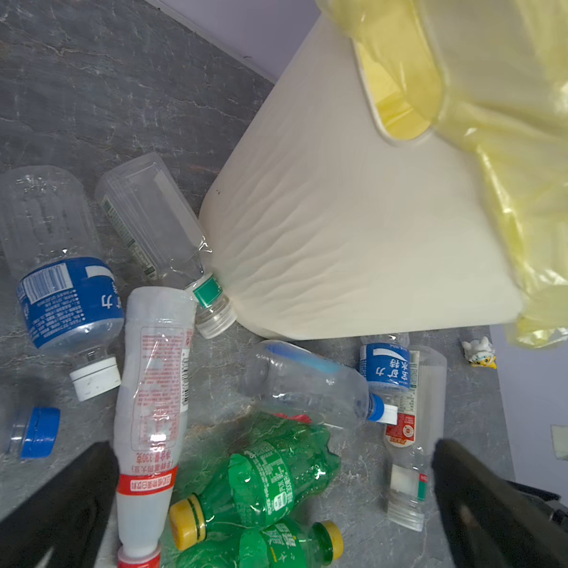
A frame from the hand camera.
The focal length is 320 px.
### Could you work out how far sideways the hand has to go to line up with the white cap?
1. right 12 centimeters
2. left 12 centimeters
2

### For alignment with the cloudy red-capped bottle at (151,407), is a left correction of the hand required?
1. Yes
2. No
1

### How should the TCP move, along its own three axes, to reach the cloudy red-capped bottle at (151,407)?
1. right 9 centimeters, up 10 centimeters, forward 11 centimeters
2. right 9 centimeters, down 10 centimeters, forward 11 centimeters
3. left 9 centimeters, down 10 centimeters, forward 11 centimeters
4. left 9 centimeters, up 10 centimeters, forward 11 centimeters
3

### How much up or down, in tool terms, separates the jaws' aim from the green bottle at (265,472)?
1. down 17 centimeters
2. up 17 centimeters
1

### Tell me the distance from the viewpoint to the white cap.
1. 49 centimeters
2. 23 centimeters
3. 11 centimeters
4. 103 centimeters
2

